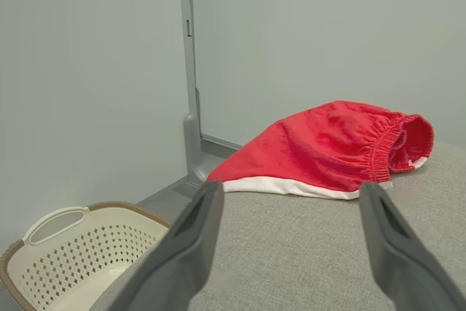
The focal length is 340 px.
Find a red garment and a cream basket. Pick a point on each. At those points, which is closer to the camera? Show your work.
Red garment: pixel (334, 148), depth ≈ 40.3 cm
Cream basket: pixel (57, 269), depth ≈ 62.1 cm
Comparison: 40.3 < 62.1
Closer: red garment
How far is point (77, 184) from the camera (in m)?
0.64
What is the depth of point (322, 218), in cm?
33.6
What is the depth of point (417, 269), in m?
0.07
